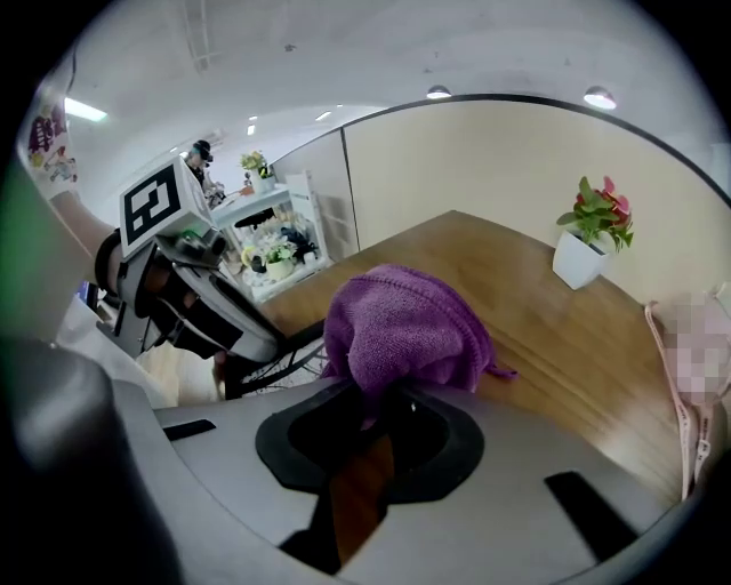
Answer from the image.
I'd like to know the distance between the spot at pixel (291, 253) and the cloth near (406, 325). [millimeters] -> 756 mm
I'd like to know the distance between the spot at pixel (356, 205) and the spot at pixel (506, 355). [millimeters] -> 767 mm
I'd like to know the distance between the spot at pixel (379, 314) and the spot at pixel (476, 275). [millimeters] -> 173 mm
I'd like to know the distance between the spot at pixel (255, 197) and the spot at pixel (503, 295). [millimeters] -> 1488 mm
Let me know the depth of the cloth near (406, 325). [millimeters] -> 95 mm
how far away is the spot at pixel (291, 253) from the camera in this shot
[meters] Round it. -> 0.72 m
